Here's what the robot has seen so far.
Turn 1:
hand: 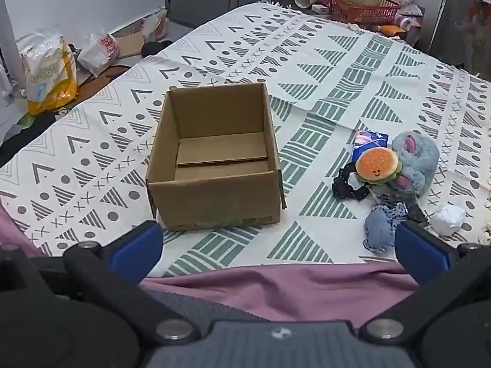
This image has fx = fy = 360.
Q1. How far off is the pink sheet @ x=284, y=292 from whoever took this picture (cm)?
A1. Around 37.0 cm.

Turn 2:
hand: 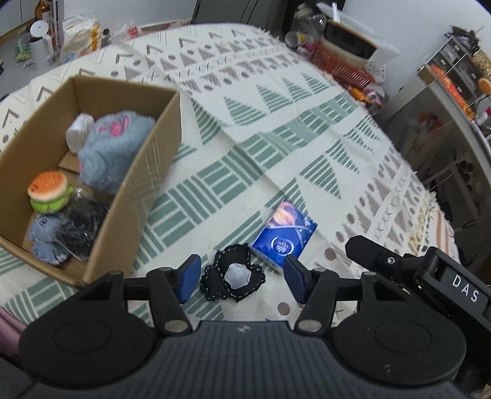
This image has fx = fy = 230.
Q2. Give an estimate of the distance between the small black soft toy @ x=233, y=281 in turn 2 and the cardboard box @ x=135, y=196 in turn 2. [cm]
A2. roughly 12.1 cm

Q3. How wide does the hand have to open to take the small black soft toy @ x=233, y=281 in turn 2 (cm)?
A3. Something like 5.6 cm.

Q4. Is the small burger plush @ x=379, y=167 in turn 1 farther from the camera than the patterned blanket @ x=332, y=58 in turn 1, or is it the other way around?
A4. The farther one is the patterned blanket.

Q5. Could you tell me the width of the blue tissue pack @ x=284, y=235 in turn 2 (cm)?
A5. Maybe 5.1 cm.

